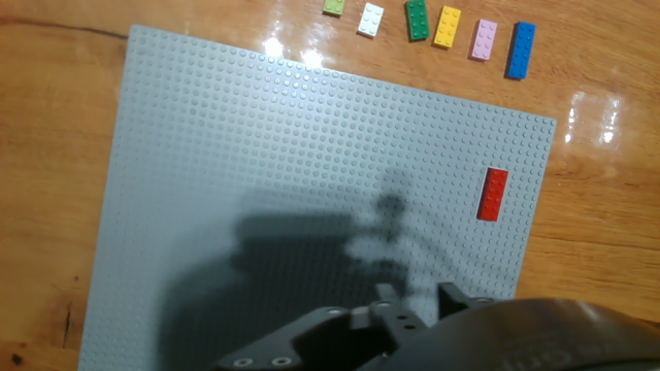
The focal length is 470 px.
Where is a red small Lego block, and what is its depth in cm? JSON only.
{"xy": [491, 194], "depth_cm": 42.8}
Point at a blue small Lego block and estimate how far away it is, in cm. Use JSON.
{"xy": [521, 51], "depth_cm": 41.5}
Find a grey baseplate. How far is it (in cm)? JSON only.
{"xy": [258, 155], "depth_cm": 40.5}
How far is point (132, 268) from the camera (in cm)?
40.3
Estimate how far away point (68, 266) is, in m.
0.399
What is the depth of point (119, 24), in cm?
38.1
